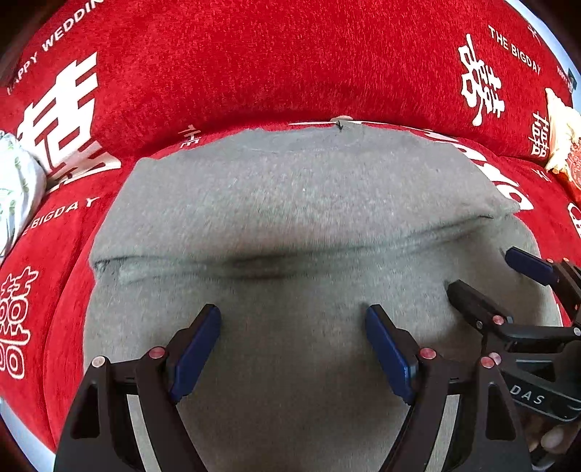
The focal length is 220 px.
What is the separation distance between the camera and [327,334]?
109 mm

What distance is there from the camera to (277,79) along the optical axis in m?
0.243

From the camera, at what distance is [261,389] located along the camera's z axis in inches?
3.66

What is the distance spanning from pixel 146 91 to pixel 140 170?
0.490 feet

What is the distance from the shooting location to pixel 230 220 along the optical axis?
143 mm

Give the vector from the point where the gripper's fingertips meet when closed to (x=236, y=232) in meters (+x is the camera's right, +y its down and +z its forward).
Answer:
(-0.035, -0.044, 0.006)

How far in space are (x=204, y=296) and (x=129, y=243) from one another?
0.231 feet

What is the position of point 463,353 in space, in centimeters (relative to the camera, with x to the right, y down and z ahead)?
(10.1, 6.3, 9.3)

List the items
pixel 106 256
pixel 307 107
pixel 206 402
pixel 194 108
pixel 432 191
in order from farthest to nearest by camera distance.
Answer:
1. pixel 307 107
2. pixel 194 108
3. pixel 432 191
4. pixel 106 256
5. pixel 206 402

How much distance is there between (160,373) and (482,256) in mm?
217

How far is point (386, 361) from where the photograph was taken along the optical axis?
8.1 centimetres

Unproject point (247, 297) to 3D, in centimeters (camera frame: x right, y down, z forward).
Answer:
(-2.5, 2.8, 12.3)

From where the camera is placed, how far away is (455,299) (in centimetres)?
11.0

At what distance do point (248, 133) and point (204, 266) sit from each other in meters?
0.212

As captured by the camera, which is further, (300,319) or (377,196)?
(377,196)

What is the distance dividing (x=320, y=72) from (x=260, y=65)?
3.27 inches

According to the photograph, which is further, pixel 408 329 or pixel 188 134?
pixel 188 134

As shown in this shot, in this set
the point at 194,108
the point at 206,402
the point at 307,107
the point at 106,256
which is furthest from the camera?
the point at 307,107

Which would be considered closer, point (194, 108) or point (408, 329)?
point (408, 329)

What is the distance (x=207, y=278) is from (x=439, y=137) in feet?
1.469

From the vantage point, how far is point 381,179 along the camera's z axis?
175mm

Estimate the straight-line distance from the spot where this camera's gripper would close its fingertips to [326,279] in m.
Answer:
0.026

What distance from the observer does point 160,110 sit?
24.1 centimetres

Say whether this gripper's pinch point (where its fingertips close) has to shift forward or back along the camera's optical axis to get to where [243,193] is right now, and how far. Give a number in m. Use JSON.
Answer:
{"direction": "forward", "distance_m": 0.031}

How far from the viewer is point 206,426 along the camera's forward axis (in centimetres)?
7.9

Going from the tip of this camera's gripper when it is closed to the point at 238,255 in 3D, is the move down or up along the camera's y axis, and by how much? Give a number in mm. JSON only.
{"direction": "up", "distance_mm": 31}

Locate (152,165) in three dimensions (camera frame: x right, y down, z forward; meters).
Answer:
(-0.160, -0.095, 0.206)
